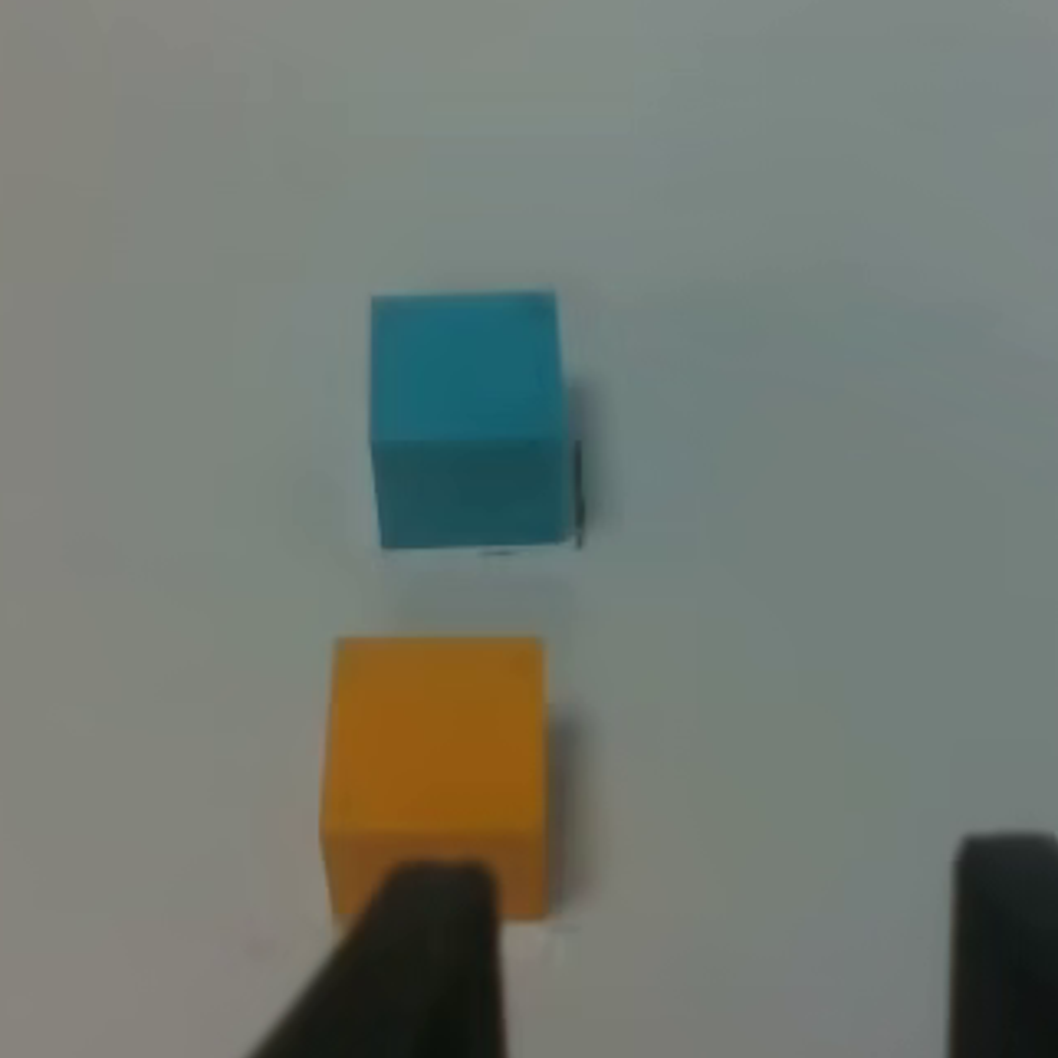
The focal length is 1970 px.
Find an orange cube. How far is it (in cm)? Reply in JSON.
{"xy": [441, 773], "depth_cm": 35.4}
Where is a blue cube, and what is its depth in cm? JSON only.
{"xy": [464, 418], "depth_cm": 40.2}
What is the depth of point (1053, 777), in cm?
39.8
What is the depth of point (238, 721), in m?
0.401
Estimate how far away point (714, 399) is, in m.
0.461
